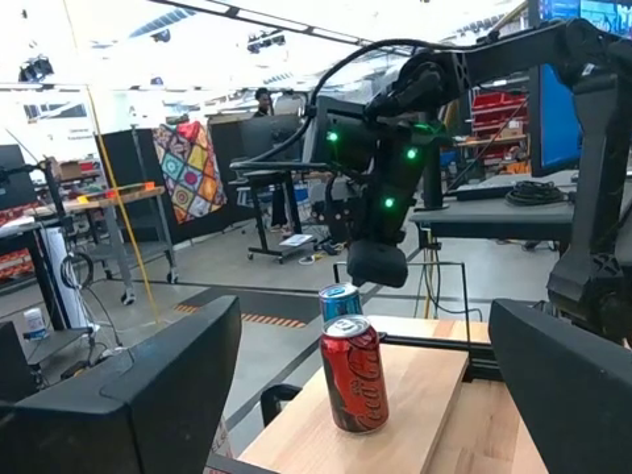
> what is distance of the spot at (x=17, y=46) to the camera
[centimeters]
About 495.8 centimeters
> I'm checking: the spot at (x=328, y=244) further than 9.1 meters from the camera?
Nope
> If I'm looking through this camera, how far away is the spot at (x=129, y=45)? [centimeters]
About 530.0 centimeters
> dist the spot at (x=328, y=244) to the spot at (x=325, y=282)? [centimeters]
About 101.2 centimeters
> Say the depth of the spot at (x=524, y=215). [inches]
About 35.8 inches
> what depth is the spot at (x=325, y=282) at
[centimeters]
About 368.7 centimeters
